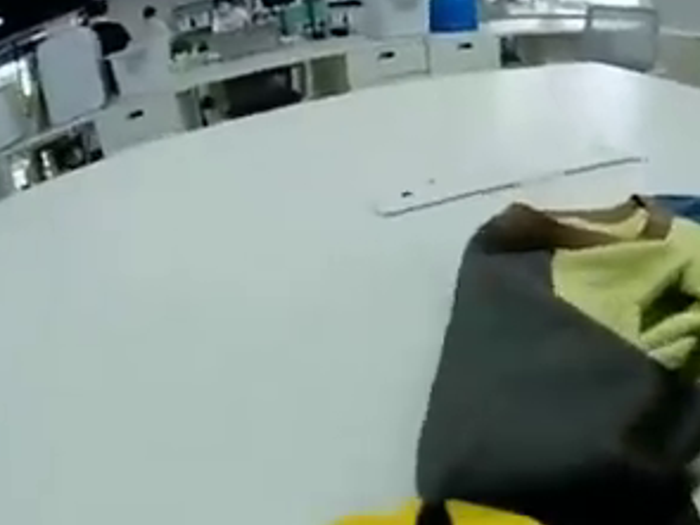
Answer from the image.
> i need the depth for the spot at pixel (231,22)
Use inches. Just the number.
191.0
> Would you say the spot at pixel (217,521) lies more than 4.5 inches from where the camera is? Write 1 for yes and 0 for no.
1
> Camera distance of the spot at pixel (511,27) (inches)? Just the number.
101.7
